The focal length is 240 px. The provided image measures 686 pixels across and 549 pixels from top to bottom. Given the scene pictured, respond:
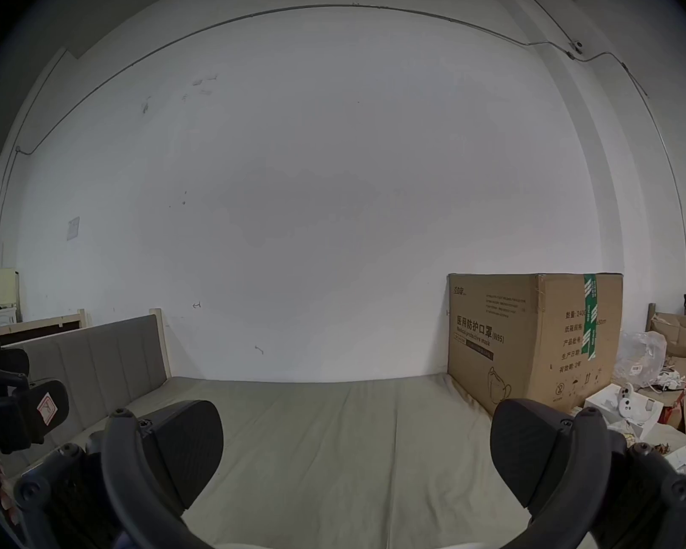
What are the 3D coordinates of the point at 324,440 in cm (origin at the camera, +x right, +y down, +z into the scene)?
(-6.3, 49.9, 61.8)

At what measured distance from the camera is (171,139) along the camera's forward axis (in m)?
1.105

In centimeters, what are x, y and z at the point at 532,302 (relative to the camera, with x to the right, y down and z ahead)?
(50.8, 6.9, 51.6)

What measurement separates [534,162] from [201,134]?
6.515 feet

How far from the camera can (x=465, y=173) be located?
108.2 cm

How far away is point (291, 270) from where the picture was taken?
109.3 centimetres

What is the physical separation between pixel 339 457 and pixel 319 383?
53.2cm

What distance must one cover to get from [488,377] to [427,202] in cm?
81.9

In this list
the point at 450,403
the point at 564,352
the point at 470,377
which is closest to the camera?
the point at 564,352

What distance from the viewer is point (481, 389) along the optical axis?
74.1cm

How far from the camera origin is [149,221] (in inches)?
43.22

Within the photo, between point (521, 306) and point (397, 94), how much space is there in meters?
1.242

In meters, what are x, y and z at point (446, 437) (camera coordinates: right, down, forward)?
(0.307, 0.486, 0.568)

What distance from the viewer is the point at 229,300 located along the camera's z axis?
1092 millimetres

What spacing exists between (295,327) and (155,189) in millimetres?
1174

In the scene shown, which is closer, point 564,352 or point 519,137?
point 564,352

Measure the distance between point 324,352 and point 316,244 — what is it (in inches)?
19.71

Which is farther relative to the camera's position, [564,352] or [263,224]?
[263,224]

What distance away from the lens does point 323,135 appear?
3.609 ft

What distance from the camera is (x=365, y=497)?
379 mm

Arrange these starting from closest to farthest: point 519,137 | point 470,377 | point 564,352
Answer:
point 564,352 → point 470,377 → point 519,137

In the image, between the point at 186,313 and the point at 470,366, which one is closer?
the point at 470,366

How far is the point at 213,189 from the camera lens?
110.1 cm
